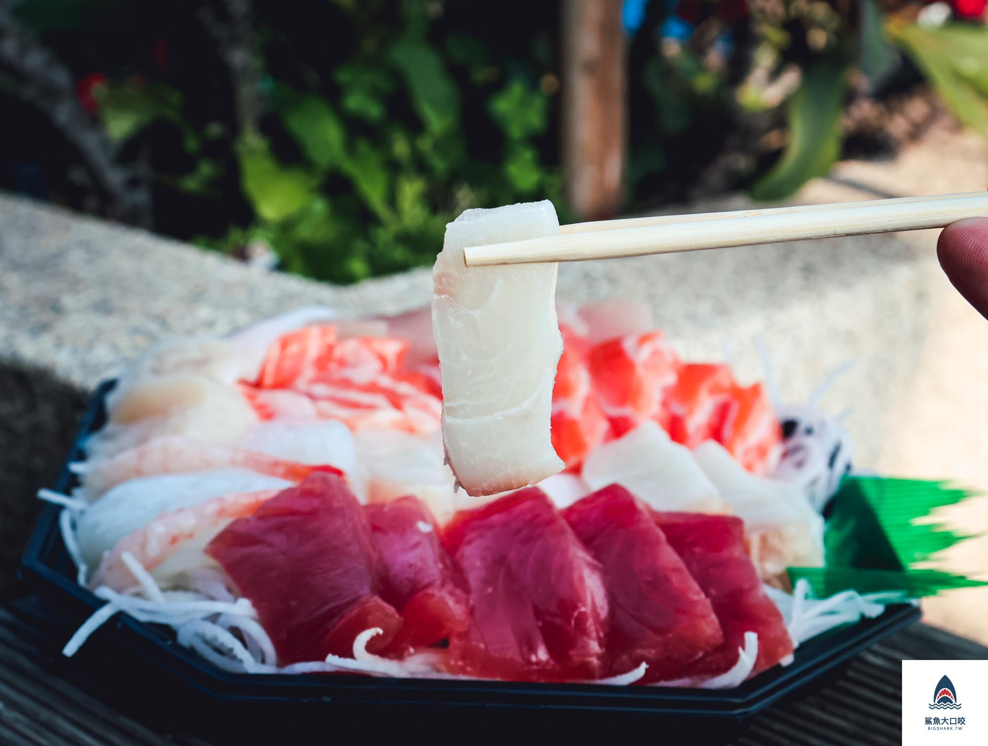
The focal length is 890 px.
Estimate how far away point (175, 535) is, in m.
0.222
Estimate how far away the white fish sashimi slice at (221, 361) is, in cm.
30.0
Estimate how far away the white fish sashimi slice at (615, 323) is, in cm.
33.3
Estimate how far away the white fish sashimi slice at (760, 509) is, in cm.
24.1
